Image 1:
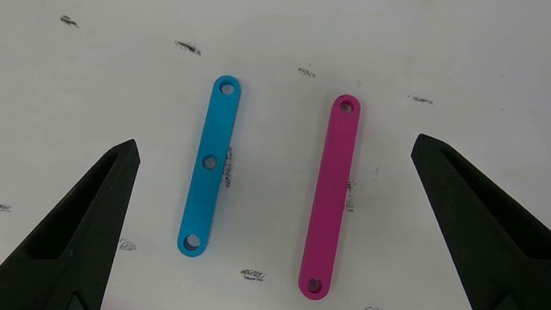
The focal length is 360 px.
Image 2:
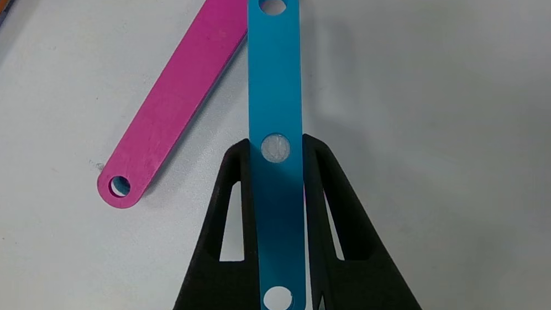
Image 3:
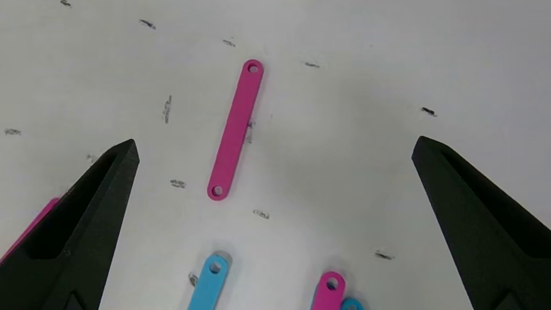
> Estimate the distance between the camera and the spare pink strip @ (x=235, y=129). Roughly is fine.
31cm.
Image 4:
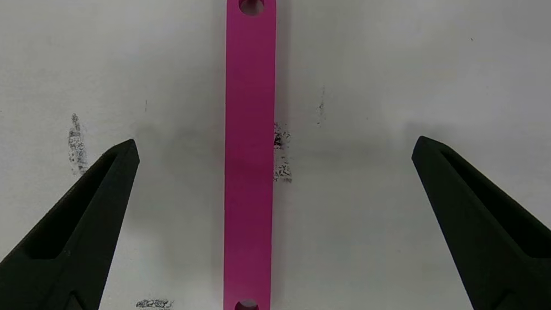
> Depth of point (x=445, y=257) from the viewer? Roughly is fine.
14cm.
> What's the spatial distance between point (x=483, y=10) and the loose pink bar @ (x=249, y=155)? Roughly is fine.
10cm.
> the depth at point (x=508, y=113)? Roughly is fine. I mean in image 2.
16cm.
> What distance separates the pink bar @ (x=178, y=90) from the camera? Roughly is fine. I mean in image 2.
14cm.
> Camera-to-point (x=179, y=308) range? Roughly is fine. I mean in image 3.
29cm.
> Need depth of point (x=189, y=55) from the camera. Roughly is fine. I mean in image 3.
33cm.
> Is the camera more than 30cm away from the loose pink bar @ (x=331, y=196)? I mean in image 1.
No.
